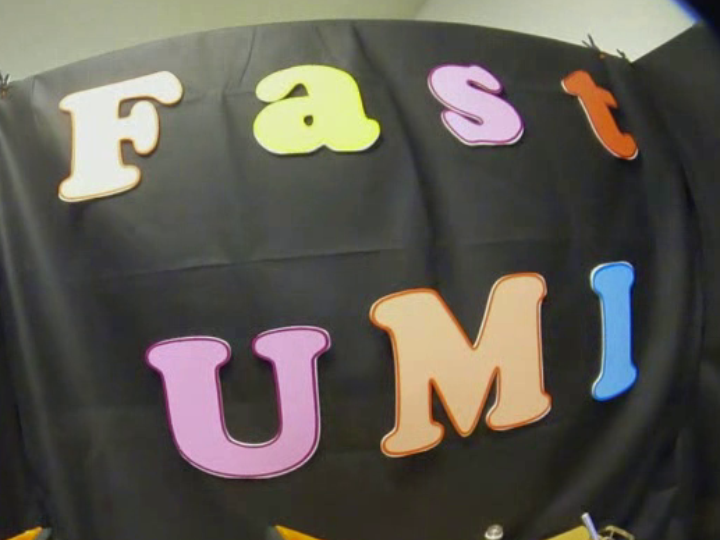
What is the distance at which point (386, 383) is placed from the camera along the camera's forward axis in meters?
0.72

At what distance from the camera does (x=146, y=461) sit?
0.62m

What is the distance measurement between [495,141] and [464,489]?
0.73 m

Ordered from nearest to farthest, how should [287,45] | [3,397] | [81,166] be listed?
[3,397]
[81,166]
[287,45]

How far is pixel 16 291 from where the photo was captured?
0.64m

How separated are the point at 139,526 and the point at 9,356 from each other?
0.45m

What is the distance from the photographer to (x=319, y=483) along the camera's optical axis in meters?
0.67

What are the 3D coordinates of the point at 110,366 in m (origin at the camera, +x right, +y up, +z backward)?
(-0.414, -0.185, -0.644)

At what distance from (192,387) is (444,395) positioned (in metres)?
0.43

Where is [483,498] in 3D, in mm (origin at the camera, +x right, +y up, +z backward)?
(276, -440, -715)

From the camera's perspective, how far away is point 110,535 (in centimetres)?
57.7

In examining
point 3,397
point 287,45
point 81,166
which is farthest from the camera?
point 287,45

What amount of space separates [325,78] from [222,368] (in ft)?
2.19

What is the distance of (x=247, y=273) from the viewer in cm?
72.1

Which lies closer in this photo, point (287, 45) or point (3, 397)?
point (3, 397)

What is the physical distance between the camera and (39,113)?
724mm

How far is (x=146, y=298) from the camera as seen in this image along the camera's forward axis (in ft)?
2.24

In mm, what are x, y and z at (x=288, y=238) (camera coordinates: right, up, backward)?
(-118, 59, -746)

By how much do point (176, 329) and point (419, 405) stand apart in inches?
17.14

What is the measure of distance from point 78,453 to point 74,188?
0.58m

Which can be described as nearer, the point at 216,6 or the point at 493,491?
the point at 493,491

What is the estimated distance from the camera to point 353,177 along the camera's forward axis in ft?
2.60

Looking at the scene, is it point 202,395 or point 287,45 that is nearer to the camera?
point 202,395
